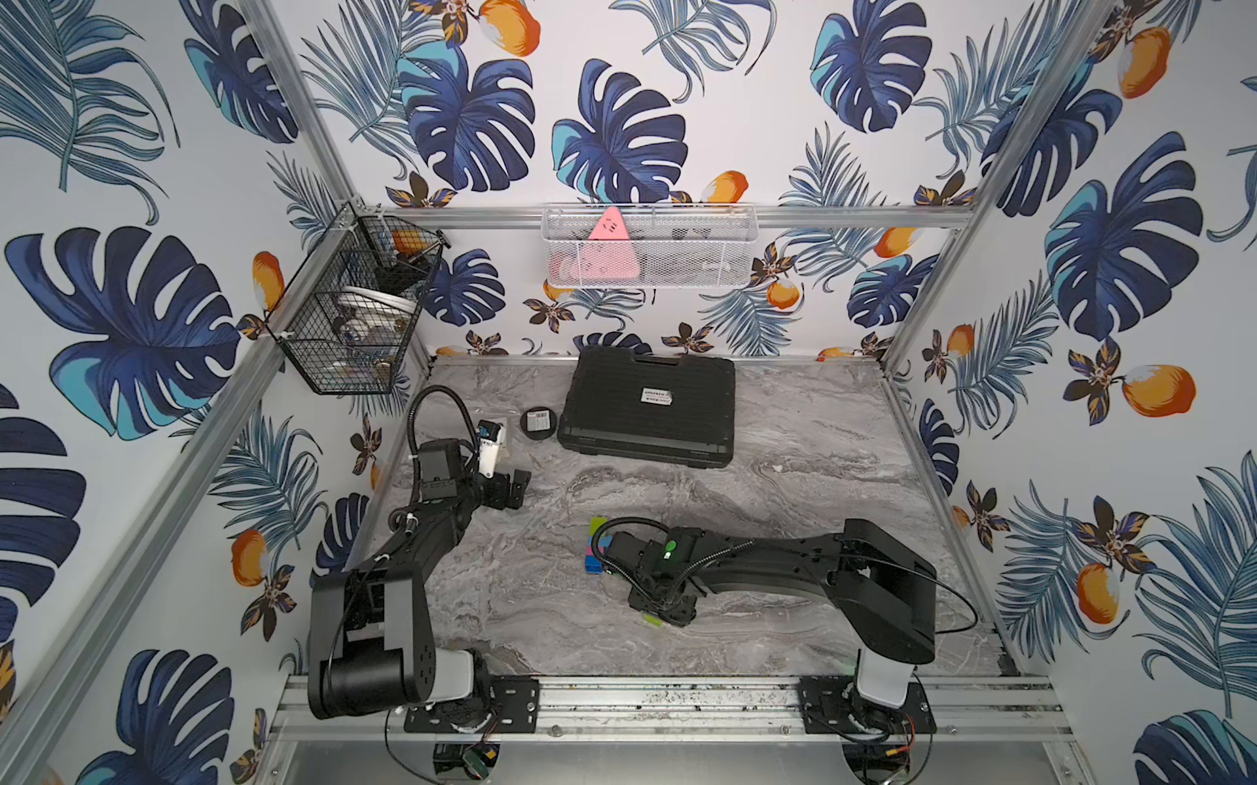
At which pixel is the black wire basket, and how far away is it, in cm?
(351, 327), 84.4 cm
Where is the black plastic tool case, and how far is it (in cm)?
(619, 401), 106.4 cm
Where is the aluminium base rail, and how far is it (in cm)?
(572, 710), 76.9 cm
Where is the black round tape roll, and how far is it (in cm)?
(538, 423), 108.9 cm
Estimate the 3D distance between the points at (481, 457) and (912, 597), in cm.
63.8
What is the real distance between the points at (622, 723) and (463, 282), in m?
0.927
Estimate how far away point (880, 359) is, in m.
1.270
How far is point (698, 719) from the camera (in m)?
0.752
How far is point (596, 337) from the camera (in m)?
1.235
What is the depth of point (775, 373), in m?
1.224
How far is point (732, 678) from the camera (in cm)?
79.3
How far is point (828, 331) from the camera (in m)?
1.223
